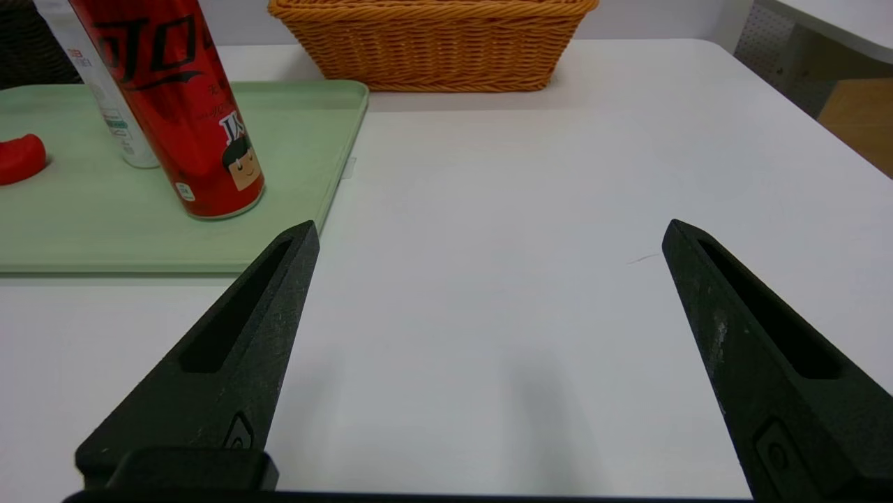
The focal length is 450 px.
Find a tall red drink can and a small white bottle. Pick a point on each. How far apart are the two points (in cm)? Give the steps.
Tall red drink can: pixel (178, 105), depth ≈ 24.7 cm
Small white bottle: pixel (104, 105), depth ≈ 31.9 cm
Offset in the image plane ≈ 9.9 cm
Depth offset = 31.9 - 24.7 = 7.2 cm
Total distance = √(offset in the image plane² + depth offset²) = √(9.9² + 7.2²) = 12.2 cm
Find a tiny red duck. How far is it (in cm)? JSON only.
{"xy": [19, 156], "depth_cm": 33.9}
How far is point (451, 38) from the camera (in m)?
0.398
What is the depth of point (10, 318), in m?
0.245
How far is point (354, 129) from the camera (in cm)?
38.2
